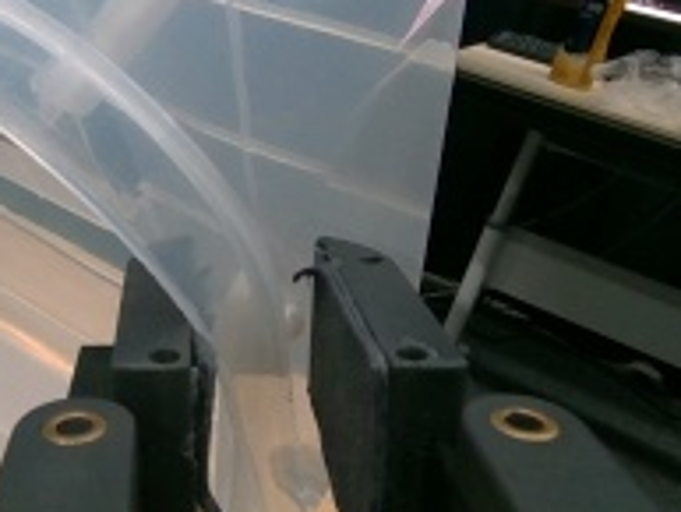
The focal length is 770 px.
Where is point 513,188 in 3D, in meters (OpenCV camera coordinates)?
(0.329, -0.133, 1.602)

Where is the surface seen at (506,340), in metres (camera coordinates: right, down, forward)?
(0.395, 0.209, 2.013)

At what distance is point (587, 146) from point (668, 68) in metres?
0.27

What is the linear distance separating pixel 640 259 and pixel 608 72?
727mm

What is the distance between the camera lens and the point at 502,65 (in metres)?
1.22

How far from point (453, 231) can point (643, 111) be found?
37.79 inches

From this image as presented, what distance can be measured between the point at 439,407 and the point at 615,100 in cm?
114.1

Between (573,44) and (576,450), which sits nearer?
(576,450)

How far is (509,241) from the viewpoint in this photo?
167.3 cm

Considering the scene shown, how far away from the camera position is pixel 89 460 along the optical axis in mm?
62

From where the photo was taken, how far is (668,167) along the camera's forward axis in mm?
1038

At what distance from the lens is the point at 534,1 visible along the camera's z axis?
1.52m

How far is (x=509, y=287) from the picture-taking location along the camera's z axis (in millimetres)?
1709

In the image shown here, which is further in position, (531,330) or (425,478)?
(531,330)

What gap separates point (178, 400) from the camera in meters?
0.08

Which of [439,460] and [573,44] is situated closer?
[439,460]

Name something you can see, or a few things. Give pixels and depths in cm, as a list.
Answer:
- bottle (598, 5): 119.4 cm

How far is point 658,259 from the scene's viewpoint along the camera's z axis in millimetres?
1815
